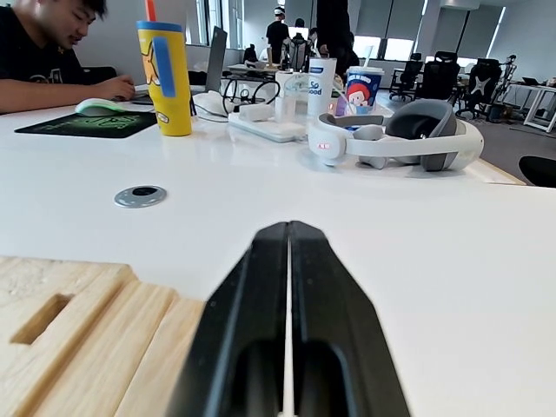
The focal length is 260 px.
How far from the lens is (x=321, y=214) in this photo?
0.321m

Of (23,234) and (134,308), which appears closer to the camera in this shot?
(134,308)

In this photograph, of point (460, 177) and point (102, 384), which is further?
point (460, 177)

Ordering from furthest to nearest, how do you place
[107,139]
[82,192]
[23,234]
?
[107,139] > [82,192] > [23,234]

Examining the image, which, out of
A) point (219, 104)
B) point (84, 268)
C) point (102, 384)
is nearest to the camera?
point (102, 384)

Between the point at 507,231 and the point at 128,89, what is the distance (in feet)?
3.614

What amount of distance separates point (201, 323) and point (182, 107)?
0.603 meters

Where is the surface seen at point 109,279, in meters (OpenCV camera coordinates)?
(-0.119, 0.040, 0.180)

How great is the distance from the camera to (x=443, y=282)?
0.747 ft

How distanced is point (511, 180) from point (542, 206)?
97 mm

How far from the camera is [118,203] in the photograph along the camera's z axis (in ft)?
1.023

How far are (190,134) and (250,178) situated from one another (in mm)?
294

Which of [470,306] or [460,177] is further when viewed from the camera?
[460,177]

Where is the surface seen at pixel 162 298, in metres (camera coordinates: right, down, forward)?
(-0.077, 0.050, 0.168)

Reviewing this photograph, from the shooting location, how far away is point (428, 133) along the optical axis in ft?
1.697

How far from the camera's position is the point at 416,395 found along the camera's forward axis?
0.485ft

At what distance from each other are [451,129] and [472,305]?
1.044ft

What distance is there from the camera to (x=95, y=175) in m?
0.383

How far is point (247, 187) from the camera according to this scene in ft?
1.237

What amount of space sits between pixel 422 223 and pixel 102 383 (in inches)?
12.68

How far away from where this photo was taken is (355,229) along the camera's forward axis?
0.968 feet

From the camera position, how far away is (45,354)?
0.436ft

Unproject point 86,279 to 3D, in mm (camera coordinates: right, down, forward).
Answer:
(-133, 40, 178)
